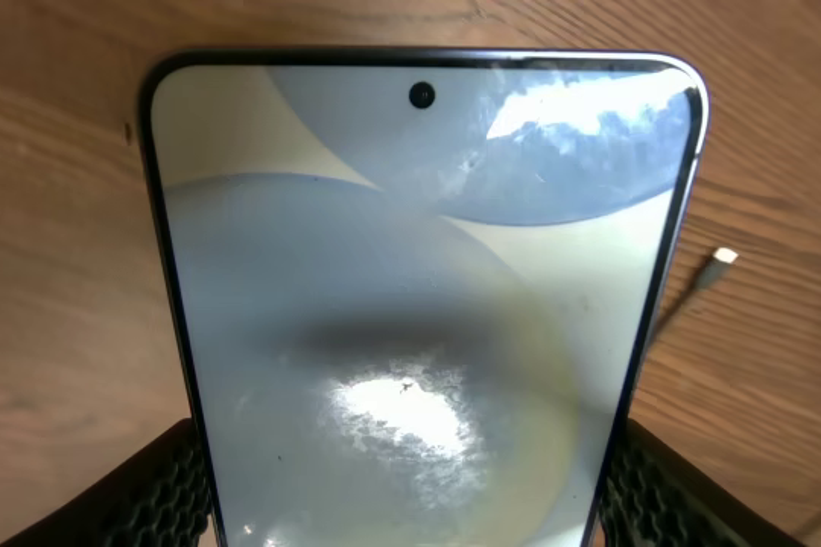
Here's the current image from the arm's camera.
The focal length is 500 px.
depth at the phone at (417,198) = 6.9 cm
finger alignment to the phone at (417,198) = 0.5 cm to the right; 5.1 cm up
